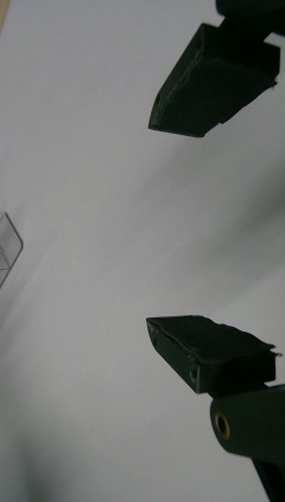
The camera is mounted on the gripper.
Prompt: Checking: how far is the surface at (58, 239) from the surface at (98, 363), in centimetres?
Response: 12.8

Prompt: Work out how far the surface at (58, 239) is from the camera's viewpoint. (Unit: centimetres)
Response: 26.4

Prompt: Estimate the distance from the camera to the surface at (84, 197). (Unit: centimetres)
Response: 23.9

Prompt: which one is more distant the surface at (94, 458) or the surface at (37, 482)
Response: surface at (37, 482)

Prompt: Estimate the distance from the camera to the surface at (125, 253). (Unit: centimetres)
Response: 21.7

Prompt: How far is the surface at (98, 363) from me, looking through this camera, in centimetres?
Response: 24.6

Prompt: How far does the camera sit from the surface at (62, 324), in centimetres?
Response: 27.1

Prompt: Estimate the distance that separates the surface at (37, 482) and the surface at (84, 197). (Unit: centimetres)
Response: 36.0

